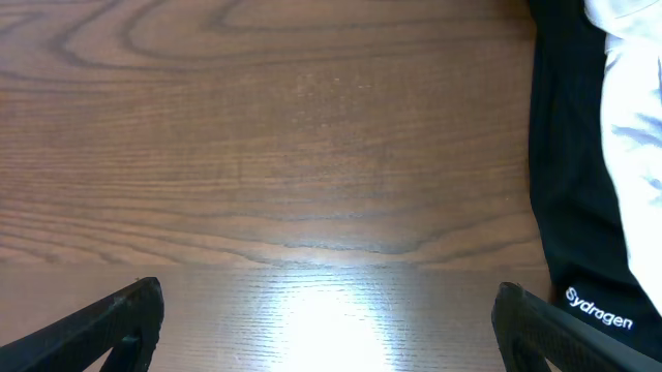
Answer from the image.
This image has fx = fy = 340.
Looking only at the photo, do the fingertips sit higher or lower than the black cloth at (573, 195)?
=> lower
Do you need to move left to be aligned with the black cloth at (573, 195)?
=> no
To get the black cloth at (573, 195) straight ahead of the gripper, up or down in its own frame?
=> down
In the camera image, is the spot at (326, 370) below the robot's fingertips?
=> yes
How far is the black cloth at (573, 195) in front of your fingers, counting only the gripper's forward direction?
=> 16 cm
